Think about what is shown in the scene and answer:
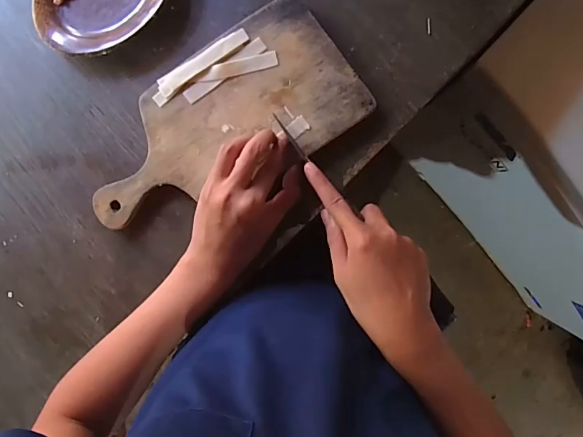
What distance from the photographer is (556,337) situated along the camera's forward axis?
1.403 metres

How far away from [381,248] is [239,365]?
155mm

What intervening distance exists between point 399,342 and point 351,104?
0.797 feet

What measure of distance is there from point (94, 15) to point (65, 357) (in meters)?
0.434

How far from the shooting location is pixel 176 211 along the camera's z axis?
0.475 m

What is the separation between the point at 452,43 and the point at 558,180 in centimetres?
29.0

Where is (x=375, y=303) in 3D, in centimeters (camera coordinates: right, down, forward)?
(7.2, 7.2, 36.8)

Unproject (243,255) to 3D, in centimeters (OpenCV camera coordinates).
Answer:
(-4.8, 3.7, 43.9)

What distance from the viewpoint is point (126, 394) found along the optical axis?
1.306 ft

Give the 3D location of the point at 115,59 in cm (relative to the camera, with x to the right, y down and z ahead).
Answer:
(-20.4, -19.0, 46.6)

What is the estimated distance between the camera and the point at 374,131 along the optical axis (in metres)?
0.468

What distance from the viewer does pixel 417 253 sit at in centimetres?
38.9

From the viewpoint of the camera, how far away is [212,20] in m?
0.462

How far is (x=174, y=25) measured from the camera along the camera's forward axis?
0.465 m

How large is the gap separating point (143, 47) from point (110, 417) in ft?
1.351

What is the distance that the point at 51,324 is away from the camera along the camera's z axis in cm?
49.1

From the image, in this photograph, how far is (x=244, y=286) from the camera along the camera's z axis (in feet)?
1.502

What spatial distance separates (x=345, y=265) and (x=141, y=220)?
234 mm
